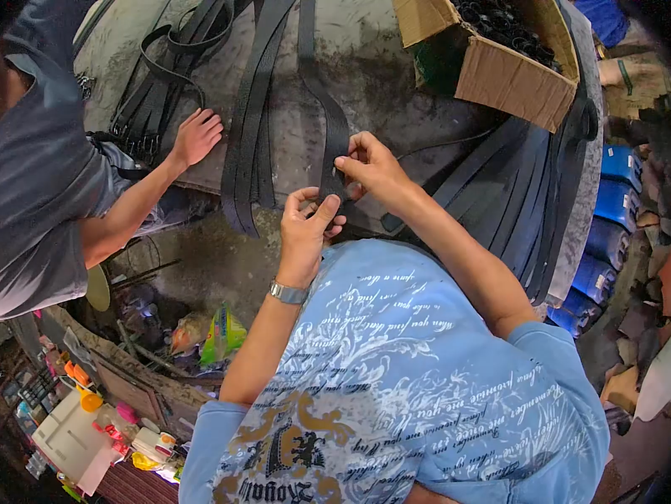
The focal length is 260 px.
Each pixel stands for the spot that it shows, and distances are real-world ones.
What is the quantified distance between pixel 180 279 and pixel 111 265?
52.3 cm

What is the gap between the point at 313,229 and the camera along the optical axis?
0.355 meters

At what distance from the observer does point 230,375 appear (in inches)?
12.70

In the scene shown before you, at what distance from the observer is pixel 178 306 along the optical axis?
144.6 centimetres

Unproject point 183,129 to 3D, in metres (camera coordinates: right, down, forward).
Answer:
(-0.324, -0.272, 0.442)

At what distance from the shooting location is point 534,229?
1.523ft

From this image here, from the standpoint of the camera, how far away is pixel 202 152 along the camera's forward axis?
0.474 metres

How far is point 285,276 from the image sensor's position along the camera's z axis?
0.344 m

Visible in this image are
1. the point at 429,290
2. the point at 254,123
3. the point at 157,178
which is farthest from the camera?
the point at 254,123

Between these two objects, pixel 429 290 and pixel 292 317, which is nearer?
pixel 429 290

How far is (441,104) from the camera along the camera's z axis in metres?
0.445

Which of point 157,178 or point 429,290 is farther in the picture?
point 157,178

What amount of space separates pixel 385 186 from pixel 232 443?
1.081 feet

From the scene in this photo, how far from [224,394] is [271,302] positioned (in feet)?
0.512

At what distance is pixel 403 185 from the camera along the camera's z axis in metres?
0.314

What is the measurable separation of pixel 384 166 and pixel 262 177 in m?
0.282

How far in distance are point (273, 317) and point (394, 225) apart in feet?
0.985

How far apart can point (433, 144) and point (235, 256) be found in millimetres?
1204

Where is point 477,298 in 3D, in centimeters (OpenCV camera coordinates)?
(20.2, 6.3, 32.1)

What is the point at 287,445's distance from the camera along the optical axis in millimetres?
154

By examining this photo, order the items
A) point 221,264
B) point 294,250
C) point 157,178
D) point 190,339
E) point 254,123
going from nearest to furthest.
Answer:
point 294,250
point 157,178
point 254,123
point 190,339
point 221,264

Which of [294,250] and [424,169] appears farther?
[424,169]

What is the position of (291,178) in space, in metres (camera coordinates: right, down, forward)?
(-0.087, -0.148, 0.494)
